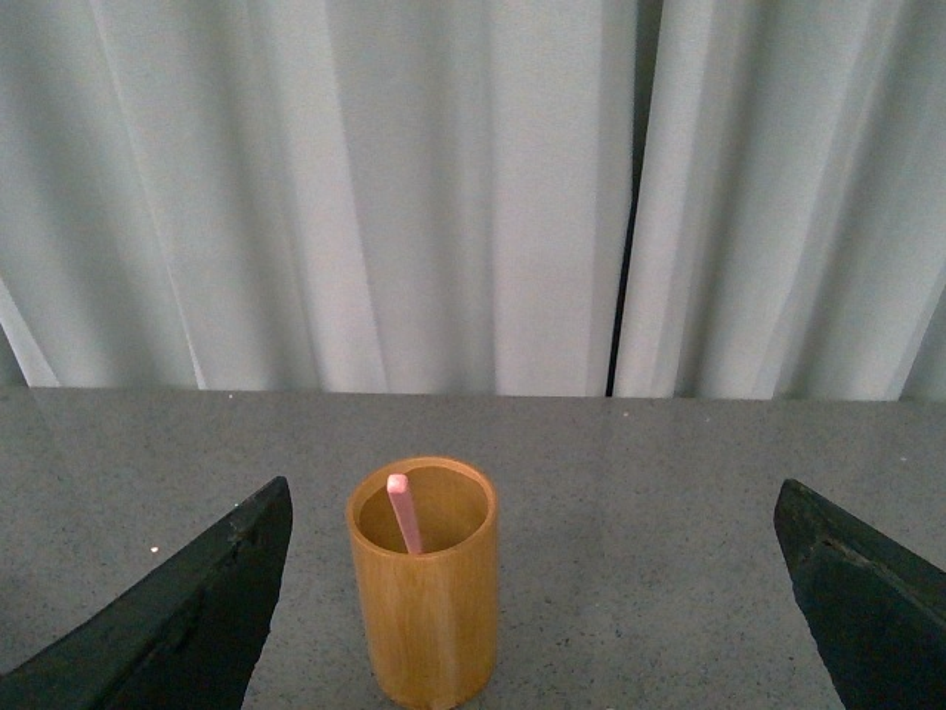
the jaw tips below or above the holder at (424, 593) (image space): Above.
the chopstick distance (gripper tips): 6 inches.
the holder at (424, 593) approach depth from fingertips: 5 inches.
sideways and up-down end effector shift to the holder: 1 inch left and 7 inches down.
